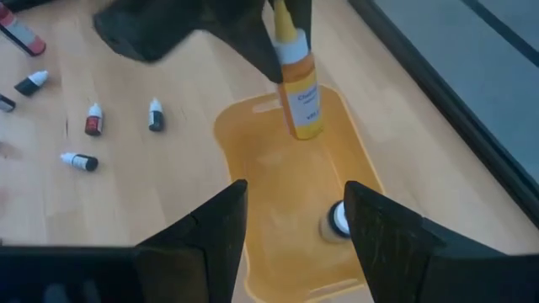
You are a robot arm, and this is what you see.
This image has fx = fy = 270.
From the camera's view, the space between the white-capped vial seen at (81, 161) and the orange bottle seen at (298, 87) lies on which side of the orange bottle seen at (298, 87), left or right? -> left
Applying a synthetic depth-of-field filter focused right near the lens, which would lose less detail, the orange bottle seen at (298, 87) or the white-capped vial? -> the orange bottle
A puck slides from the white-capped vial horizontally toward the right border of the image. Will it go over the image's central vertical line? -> yes
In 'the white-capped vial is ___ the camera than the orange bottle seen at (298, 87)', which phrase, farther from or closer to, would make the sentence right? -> farther from
